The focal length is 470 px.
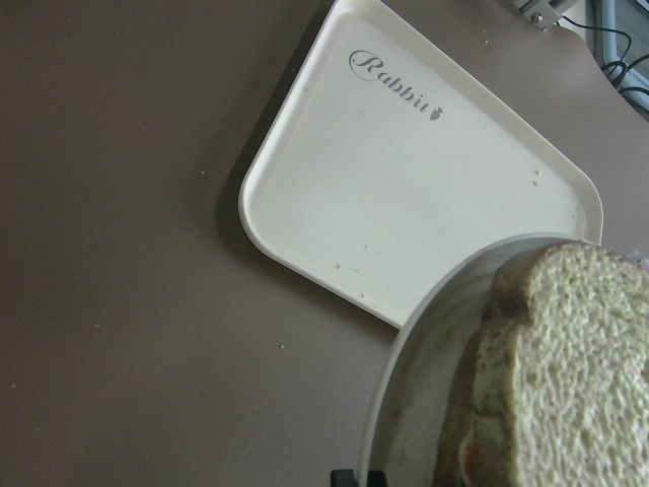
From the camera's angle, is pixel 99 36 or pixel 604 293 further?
pixel 99 36

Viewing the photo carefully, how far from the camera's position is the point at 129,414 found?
0.724 feet

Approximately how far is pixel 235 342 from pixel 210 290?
31 millimetres

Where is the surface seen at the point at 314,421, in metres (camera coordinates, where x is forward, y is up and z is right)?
(0.265, -0.098, -0.006)

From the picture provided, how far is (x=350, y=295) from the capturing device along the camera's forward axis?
0.921 feet

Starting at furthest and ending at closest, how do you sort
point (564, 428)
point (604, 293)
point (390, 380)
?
point (390, 380) → point (604, 293) → point (564, 428)

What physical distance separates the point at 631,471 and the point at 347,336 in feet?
0.56

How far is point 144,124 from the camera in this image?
0.26 m

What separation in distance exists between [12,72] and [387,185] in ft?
0.73

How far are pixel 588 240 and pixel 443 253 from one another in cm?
18.0

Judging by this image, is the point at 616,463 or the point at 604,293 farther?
the point at 604,293

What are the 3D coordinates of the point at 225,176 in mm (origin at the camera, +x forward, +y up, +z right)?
(272, 40, -57)

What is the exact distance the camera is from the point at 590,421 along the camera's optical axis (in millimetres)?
131

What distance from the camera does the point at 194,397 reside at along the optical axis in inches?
9.32

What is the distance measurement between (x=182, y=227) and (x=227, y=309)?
1.99 inches

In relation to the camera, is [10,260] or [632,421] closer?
[632,421]

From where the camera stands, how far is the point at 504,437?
11.8cm

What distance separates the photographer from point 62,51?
0.24m

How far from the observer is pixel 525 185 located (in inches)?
15.89

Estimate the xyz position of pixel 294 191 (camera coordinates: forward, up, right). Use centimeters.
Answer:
(28.9, 3.4, -1.9)

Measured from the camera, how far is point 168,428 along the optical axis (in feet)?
0.75

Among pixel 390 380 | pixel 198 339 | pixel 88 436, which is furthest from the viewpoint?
pixel 198 339

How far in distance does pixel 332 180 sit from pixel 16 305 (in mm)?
185
